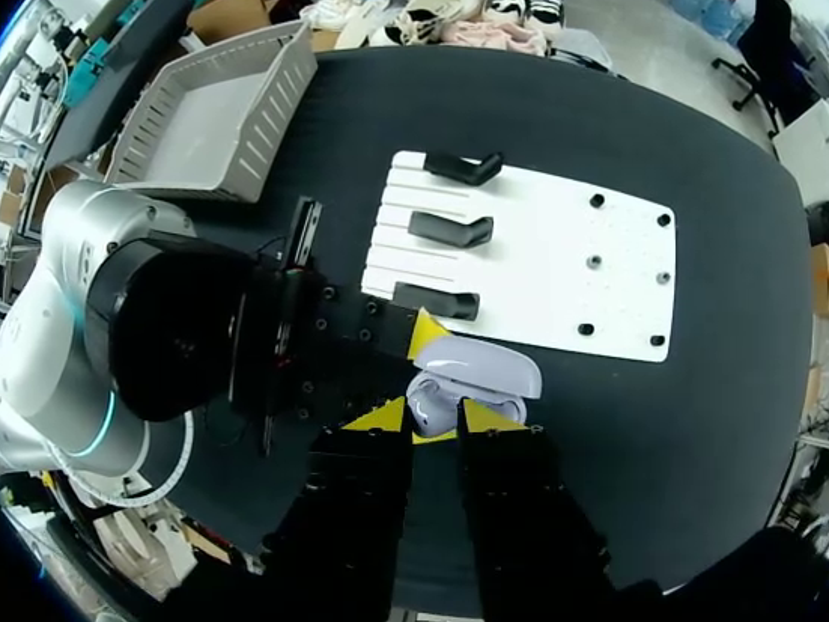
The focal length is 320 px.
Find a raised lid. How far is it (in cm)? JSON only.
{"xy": [482, 368], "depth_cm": 10.8}
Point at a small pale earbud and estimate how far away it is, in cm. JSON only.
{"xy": [432, 407], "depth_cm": 10.9}
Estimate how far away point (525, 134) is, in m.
0.30
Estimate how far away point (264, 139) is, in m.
0.29
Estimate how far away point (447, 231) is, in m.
0.25
